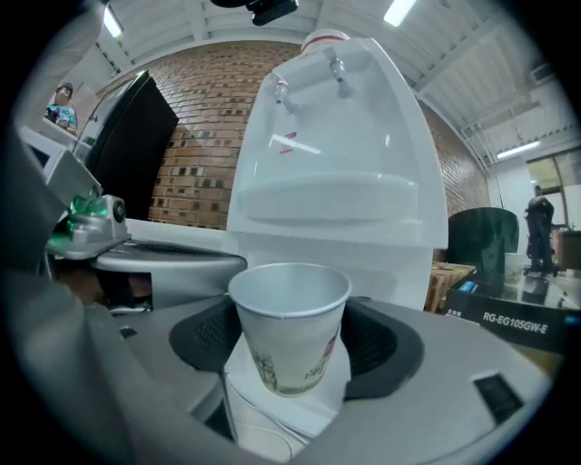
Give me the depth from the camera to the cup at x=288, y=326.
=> 5.1 cm
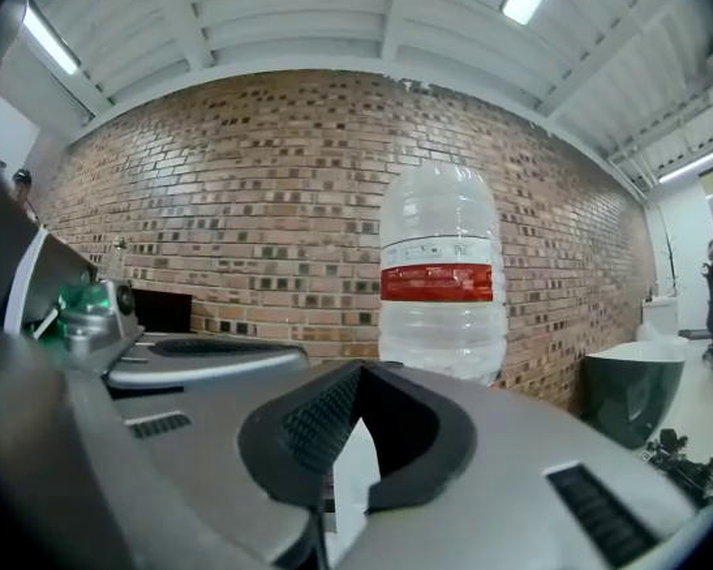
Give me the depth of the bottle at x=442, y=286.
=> 26.6 cm
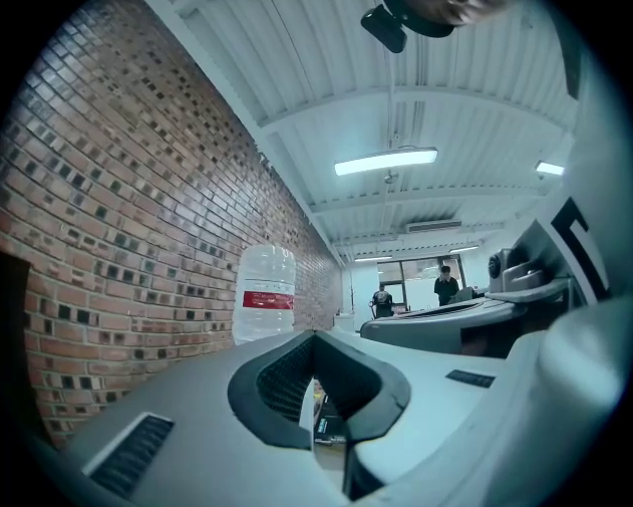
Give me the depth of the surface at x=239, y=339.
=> 45.8 cm
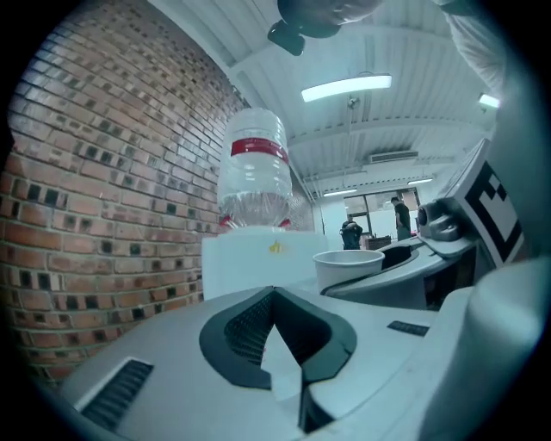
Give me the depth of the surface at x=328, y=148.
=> 270.9 cm
